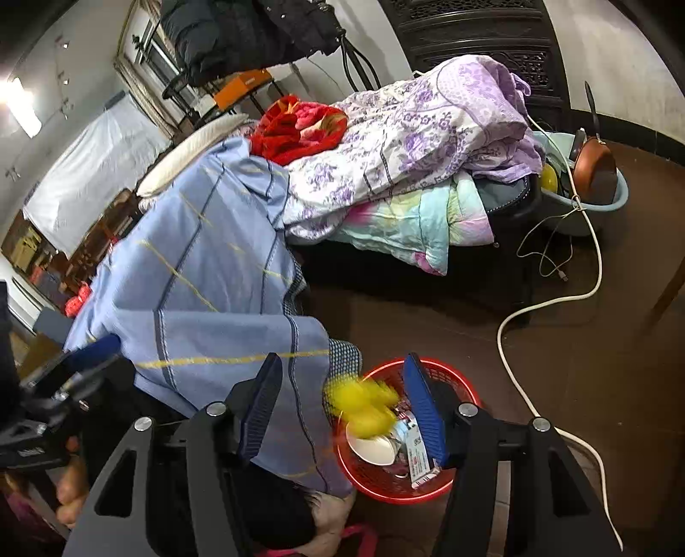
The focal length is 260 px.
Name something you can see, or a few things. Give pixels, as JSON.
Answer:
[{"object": "red mesh basket", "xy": [445, 480]}, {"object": "yellow ruffled wad", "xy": [364, 405]}]

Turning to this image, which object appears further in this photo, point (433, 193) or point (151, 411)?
point (433, 193)

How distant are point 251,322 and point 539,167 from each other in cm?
43.6

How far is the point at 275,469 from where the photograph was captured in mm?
243

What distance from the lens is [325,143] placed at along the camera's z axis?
657 millimetres

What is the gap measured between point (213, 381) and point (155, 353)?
0.197 ft

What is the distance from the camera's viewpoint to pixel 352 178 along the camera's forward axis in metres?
0.379

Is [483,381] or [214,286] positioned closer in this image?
[214,286]

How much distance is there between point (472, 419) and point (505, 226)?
312mm

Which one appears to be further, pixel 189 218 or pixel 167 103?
pixel 167 103

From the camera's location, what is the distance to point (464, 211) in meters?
0.307

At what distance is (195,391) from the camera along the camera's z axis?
19.6cm

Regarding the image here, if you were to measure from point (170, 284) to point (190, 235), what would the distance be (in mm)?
97

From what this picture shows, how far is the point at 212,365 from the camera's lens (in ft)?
0.718

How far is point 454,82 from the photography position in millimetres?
226

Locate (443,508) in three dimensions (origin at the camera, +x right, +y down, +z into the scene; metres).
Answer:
(0.179, 0.390, 0.330)

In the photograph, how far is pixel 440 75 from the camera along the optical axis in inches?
9.44

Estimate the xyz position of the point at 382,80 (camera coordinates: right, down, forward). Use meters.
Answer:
(0.197, -1.078, 1.014)
